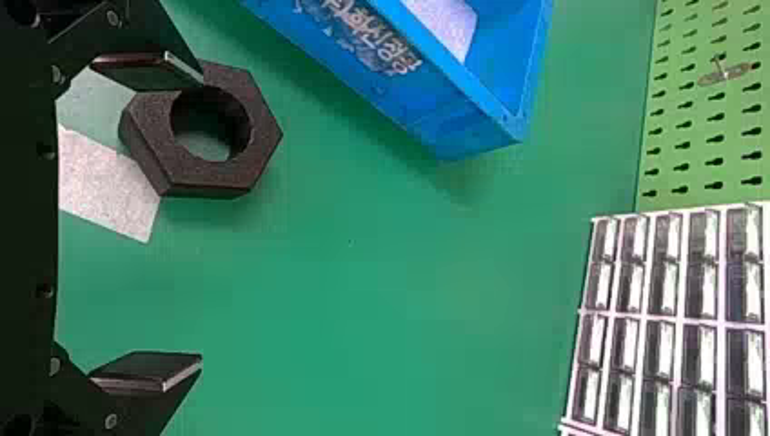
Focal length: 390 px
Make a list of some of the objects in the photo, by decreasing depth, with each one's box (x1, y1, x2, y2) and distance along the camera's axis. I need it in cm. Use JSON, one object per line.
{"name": "metal pegboard hook", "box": [697, 53, 752, 87], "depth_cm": 73.5}
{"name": "green pegboard", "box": [636, 0, 770, 211], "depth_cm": 72.6}
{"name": "blue plastic bin", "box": [243, 0, 552, 160], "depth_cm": 36.3}
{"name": "white paper sheet", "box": [58, 125, 160, 243], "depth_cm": 25.2}
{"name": "black hexagonal nut", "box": [118, 60, 283, 198], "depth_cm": 22.8}

